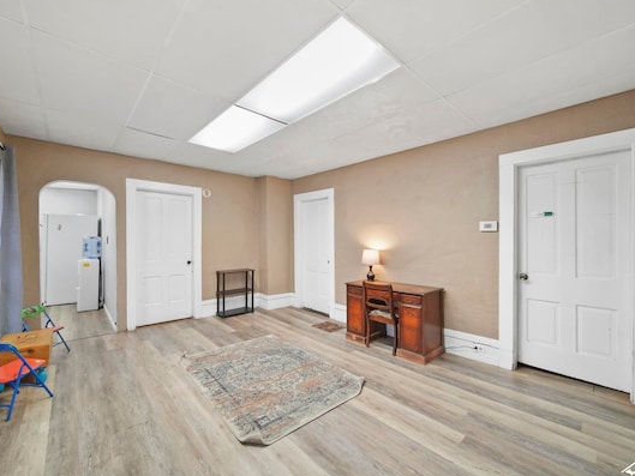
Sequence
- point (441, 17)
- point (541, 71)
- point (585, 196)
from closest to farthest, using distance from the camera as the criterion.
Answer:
1. point (441, 17)
2. point (541, 71)
3. point (585, 196)

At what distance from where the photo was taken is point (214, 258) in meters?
5.04

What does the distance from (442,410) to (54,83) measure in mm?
3998

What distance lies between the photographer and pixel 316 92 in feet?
8.10

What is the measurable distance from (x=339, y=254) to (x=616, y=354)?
128 inches

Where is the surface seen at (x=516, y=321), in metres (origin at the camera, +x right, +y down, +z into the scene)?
(2.06, 0.87, 3.07)

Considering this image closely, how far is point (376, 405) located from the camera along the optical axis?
237cm

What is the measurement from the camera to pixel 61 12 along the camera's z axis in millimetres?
1530

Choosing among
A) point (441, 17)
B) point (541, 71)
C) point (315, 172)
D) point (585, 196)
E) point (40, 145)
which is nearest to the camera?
point (441, 17)

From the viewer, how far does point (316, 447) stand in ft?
6.16

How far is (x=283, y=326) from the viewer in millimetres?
4390

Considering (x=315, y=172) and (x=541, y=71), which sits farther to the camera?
(x=315, y=172)

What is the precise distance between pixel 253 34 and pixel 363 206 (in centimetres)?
303

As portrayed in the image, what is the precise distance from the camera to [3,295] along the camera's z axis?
2.87 metres

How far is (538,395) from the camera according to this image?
2.55 m

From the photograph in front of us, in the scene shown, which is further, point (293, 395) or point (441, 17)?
point (293, 395)

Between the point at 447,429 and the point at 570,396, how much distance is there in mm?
1318

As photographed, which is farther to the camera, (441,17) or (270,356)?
(270,356)

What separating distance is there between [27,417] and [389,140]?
4239 mm

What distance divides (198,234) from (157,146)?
5.18 ft

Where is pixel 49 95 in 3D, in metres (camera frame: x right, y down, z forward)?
(-2.28, -1.22, 2.39)

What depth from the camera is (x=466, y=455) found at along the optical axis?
72.4 inches

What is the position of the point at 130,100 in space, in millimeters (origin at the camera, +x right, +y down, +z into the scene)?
(-1657, -1218, 2499)
